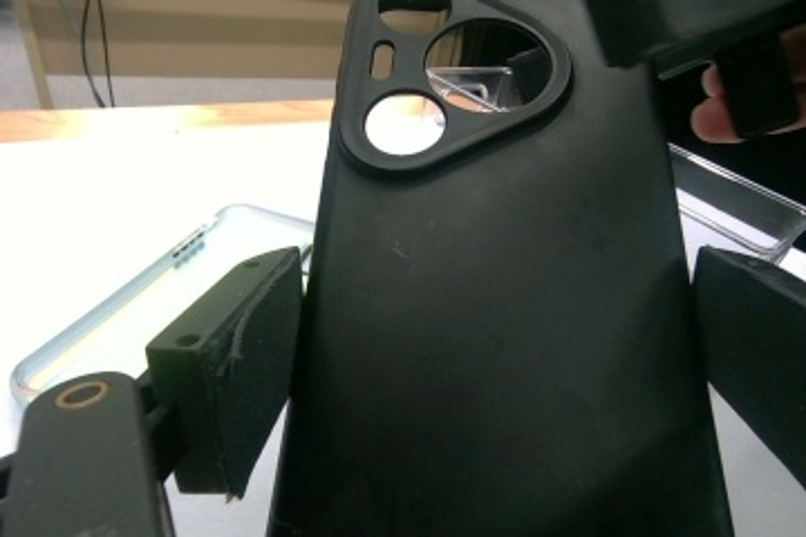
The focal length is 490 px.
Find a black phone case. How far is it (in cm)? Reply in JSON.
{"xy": [502, 417], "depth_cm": 7.5}
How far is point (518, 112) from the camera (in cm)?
9.5
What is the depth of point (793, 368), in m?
0.066
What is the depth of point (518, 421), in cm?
7.5
